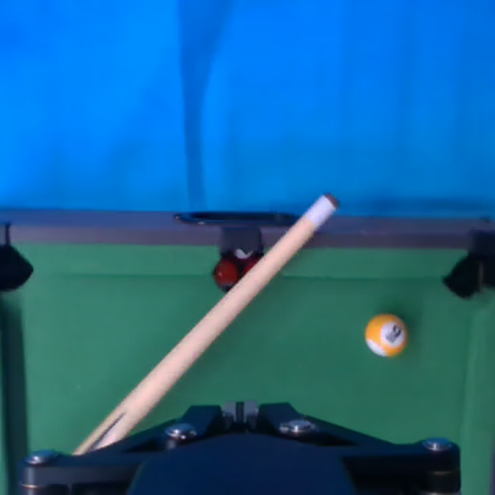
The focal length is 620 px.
Can I get the width of the pool ball at (387, 329), in centimetres?
=> 2.4 centimeters
What's the camera depth reading for the cue stick, in centimetres?
=> 34.6 centimeters
